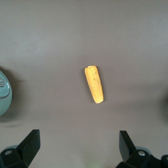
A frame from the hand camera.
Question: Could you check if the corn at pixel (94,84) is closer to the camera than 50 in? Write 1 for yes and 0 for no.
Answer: 1

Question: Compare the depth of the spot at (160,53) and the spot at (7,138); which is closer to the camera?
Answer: The spot at (160,53)

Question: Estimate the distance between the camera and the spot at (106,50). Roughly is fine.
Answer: 22 in

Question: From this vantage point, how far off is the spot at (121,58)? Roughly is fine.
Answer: 22 in

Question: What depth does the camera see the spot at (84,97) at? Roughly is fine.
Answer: 23 in

